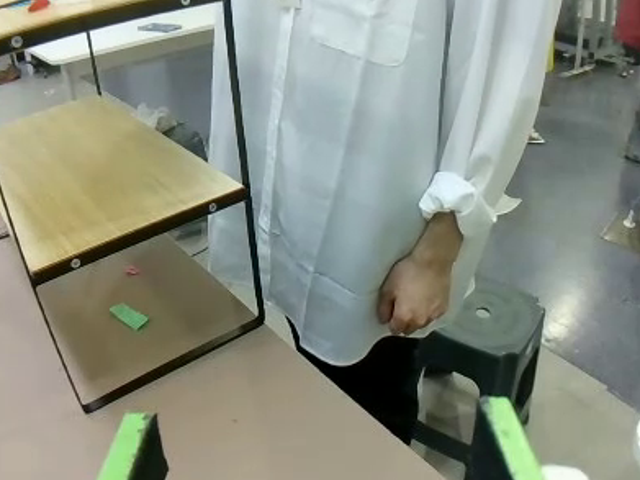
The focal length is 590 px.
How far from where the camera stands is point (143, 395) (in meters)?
0.53

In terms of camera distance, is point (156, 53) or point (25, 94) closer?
point (156, 53)

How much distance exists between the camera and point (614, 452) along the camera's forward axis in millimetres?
1378

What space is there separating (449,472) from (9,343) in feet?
3.59

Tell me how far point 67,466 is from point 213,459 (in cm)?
13.2

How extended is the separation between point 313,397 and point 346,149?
27.8 cm

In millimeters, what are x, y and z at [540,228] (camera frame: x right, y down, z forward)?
(930, -51, 2362)

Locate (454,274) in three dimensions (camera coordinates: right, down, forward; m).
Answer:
(0.157, 0.040, 0.678)

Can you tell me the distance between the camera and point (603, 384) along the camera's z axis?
5.318ft

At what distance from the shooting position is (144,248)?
2.434 ft

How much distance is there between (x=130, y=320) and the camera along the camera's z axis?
2.036ft

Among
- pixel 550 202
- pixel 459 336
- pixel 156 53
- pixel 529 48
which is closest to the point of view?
pixel 529 48

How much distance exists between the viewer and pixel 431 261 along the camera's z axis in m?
0.65

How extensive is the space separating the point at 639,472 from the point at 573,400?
0.987ft

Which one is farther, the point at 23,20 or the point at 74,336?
the point at 74,336

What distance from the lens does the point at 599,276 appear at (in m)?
2.07

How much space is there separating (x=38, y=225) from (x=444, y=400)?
4.039 feet

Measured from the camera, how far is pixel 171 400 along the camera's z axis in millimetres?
526

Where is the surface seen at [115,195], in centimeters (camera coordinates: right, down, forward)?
(-18.9, -4.2, 52.2)

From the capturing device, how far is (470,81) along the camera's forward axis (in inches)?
21.99

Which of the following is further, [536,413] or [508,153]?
[536,413]

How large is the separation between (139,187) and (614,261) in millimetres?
2105

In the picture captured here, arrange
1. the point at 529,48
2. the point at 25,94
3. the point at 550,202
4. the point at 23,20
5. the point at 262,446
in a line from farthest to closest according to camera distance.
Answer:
the point at 25,94, the point at 550,202, the point at 529,48, the point at 262,446, the point at 23,20
